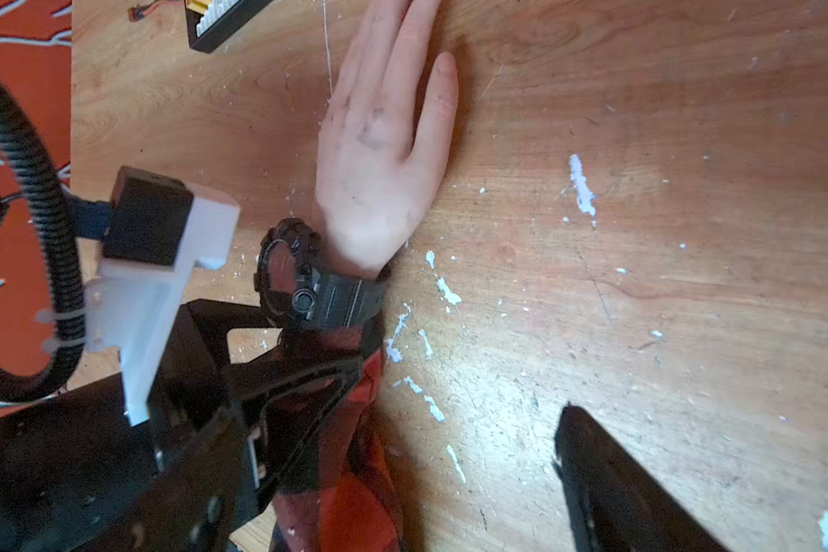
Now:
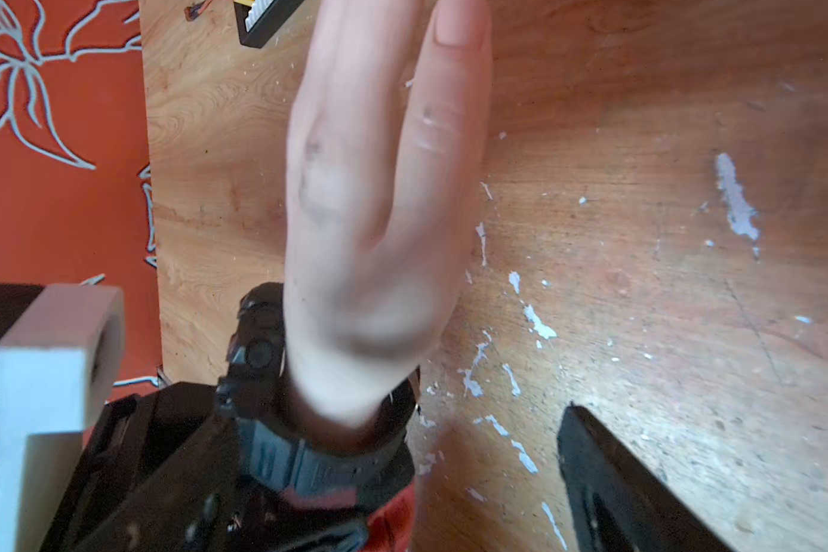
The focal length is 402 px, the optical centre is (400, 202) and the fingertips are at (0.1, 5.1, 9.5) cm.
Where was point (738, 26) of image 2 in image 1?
[582, 66]
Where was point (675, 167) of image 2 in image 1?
[544, 164]
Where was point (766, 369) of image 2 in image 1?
[600, 309]
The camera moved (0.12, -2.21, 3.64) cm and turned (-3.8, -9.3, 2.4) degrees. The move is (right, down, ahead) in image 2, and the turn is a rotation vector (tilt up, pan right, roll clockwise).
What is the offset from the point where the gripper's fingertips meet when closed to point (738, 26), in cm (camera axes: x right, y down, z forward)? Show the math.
Match in image 1: (582, 66)
Lens distortion: small
With the camera's turn undone = (582, 66) rotated by (3.8, 9.3, -2.4) degrees = (667, 11)
Shift in x = 667 − 738 = -71 px
Pixels from centre = 667 − 400 = 267 px
Depth = (focal length × move right − pixels from centre × move ahead) / shift = (402 × 0.12 − 267 × 3.64) / (-71) = (48.24 − 971.88) / (-71) = -923.64 / (-71) = 13.0 cm
Right of the camera ≈ 11.0 cm
Down from the camera ≈ -5.3 cm
Offset = (right, down, depth) − fingertips = (11.0, -5.3, 13.0) − (0.1, 5.1, 9.5) = (10.9, -10.4, 3.5) cm
Would the fingertips close on that exact spot? no
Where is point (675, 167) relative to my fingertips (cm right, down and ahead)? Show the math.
Match in image 1: (544, 164)
Lens distortion: small
With the camera's turn undone = (544, 164) rotated by (3.8, 9.3, -2.4) degrees = (622, 125)
Shift in x = 622 − 675 = -53 px
Pixels from centre = 622 − 400 = 222 px
Depth = (focal length × move right − pixels from centre × move ahead) / shift = (402 × 0.12 − 222 × 3.64) / (-53) = (48.24 − 808.08) / (-53) = -759.84 / (-53) = 14.3 cm
Right of the camera = (x − centre x) × depth / focal length = (675 − 400) × 14.3 / 402 = 9.8 cm
Down from the camera = (y − centre y) × depth / focal length = (167 − 202) × 14.3 / 402 = -1.2 cm
Offset = (right, down, depth) − fingertips = (9.8, -1.2, 14.3) − (0.1, 5.1, 9.5) = (9.7, -6.3, 4.8) cm
Would the fingertips close on that exact spot? no
